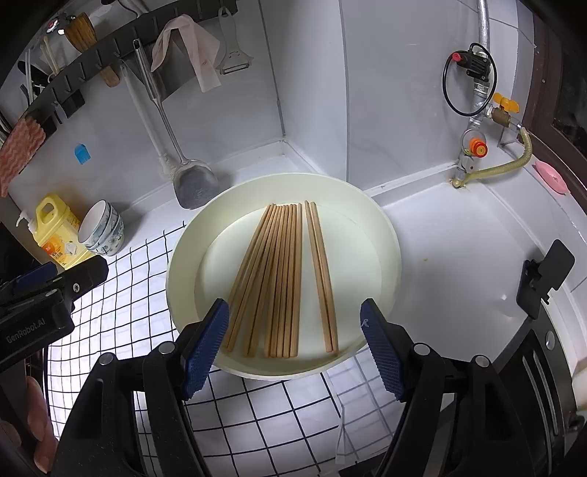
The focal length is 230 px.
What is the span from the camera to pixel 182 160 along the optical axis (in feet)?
1.25

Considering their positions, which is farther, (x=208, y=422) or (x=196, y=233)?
(x=196, y=233)

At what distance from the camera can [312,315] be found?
0.856 feet

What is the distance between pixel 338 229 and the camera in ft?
1.07

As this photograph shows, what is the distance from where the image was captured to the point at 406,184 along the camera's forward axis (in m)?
0.36

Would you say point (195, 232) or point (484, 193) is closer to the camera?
point (195, 232)

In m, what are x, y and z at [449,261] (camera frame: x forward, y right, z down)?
(0.297, 0.245, 0.018)

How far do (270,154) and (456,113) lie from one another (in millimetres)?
423

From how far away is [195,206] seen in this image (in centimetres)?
43.7

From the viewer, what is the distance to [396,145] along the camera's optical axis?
29.8 centimetres

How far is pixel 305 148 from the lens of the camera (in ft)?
1.37

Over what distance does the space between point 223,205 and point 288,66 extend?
0.889ft

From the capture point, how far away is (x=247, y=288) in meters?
0.29

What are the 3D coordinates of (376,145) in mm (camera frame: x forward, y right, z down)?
(286, 118, -152)

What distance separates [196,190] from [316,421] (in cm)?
43.6

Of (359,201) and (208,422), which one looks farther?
(359,201)

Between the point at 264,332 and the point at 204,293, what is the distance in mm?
105
